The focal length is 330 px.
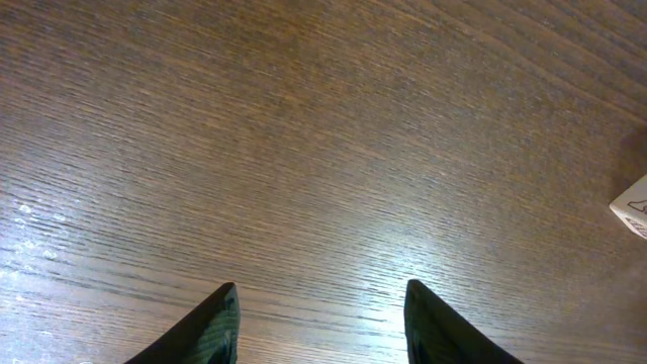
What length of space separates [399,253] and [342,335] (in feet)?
0.21

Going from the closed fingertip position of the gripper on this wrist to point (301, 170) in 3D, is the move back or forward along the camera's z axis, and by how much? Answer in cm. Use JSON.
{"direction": "forward", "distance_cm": 5.1}

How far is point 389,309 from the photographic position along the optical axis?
187 millimetres

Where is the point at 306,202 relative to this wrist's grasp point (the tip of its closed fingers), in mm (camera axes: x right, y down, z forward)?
(-7, -24, 58)

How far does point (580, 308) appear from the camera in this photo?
0.674 feet

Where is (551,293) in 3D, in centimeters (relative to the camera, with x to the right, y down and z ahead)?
(13.7, 6.7, 19.7)

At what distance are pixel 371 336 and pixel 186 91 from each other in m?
0.16

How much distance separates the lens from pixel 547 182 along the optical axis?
163 mm

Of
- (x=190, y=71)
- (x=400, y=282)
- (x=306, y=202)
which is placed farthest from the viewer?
(x=400, y=282)

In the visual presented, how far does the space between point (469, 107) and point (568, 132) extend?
0.177 feet

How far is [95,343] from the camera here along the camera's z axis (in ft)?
0.57

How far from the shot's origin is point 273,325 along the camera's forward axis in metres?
0.18

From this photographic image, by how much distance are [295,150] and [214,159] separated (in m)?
0.04

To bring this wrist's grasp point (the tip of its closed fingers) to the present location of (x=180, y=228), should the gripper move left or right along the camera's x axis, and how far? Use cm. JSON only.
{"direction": "left", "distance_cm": 6.5}

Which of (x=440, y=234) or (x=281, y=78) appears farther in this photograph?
(x=440, y=234)

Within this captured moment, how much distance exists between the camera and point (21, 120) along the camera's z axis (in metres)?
0.12

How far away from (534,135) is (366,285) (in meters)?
0.11

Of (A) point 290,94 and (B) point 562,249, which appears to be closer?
(A) point 290,94

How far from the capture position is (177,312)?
0.17m

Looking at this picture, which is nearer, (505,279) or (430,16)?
(430,16)

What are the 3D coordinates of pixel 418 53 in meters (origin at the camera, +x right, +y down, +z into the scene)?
(0.038, -0.052, 0.131)

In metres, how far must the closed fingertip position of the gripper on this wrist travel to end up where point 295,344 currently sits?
0.11

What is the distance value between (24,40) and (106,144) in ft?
0.14

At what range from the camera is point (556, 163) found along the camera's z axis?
160mm

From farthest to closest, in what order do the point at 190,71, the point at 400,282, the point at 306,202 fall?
the point at 400,282 > the point at 306,202 > the point at 190,71

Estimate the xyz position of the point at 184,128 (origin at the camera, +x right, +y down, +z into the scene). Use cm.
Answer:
(-5.7, -2.2, 13.3)

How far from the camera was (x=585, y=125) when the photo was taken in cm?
15.3
